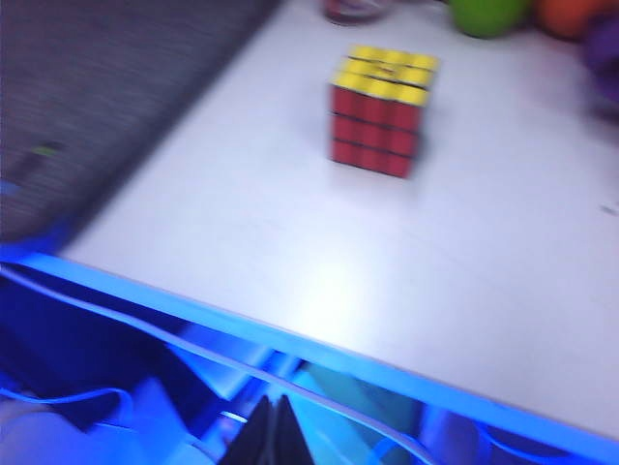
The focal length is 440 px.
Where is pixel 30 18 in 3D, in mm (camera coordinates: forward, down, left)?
(410, -198, 266)

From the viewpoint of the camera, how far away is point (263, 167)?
30.3 centimetres

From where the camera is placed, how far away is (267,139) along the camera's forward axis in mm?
322

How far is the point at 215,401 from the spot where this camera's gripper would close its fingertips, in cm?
70.2

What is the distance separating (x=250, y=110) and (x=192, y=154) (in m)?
0.064

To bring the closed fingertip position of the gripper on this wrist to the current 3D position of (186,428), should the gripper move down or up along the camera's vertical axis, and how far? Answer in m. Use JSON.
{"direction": "down", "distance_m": 0.287}

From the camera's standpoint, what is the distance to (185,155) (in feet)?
1.018

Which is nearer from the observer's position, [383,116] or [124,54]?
[383,116]

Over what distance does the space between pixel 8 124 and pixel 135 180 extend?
0.095 meters

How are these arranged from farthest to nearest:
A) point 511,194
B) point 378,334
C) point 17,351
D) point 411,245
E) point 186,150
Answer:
point 17,351 → point 186,150 → point 511,194 → point 411,245 → point 378,334

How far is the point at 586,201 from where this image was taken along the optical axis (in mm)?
281

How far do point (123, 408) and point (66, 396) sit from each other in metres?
0.149

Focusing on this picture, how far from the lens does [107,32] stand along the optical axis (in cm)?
38.9

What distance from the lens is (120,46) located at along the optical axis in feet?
1.217

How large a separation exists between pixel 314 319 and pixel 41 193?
169 mm

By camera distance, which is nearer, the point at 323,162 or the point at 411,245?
the point at 411,245

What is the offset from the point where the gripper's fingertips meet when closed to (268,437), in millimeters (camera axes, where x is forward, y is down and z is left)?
(-10, 3, 0)

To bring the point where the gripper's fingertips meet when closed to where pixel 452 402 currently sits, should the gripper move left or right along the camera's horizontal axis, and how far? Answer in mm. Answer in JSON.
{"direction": "right", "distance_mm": 71}

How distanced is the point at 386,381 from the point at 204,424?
601 mm

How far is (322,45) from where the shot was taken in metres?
0.419

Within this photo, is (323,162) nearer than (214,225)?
No

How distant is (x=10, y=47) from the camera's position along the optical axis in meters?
0.371

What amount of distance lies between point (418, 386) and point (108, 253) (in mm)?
183

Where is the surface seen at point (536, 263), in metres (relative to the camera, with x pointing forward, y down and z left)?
(0.248, 0.018, -0.124)

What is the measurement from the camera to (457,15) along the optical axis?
0.419 m

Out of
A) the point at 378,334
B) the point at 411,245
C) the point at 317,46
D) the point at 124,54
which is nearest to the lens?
the point at 378,334

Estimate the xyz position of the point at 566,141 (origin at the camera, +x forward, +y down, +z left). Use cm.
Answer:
(32.2, -6.5, -18.3)
